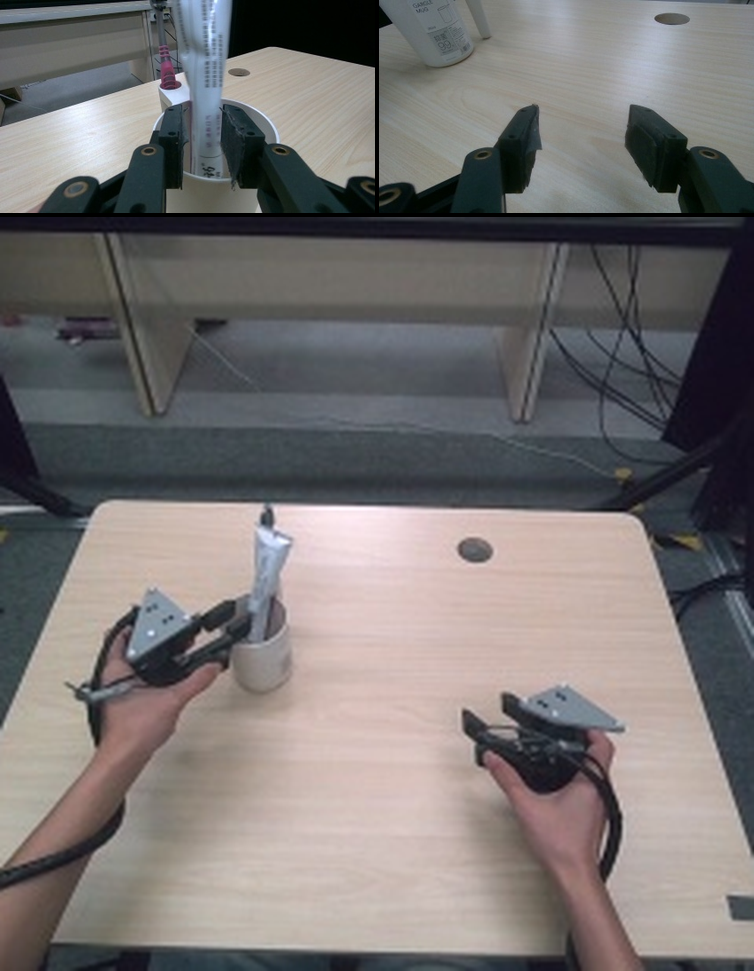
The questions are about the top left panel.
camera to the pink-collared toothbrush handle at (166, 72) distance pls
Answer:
I'd say 16.2cm.
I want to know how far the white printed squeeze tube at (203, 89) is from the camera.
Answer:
Roughly 9.7cm.
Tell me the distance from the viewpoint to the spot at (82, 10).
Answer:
The camera is 114.1cm from the spot at (82, 10).
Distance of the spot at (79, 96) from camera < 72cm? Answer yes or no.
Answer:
No
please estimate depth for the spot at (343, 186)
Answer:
Roughly 18.3cm.
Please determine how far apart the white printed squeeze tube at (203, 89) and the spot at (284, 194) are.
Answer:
It comes to 5.8cm.
